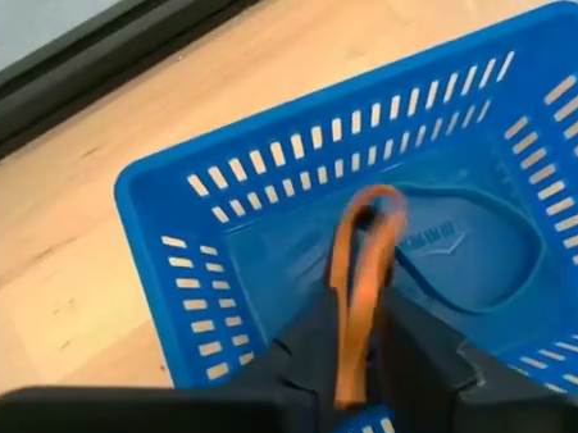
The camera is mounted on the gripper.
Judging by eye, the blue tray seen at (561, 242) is 16.0 cm from the camera.
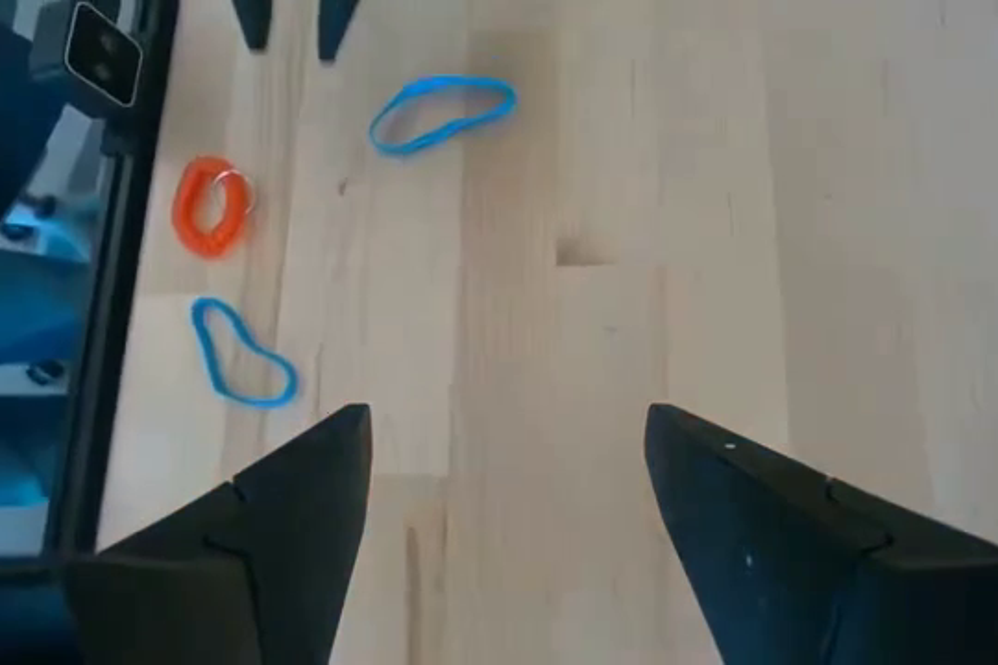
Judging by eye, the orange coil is 32.9 cm from the camera.
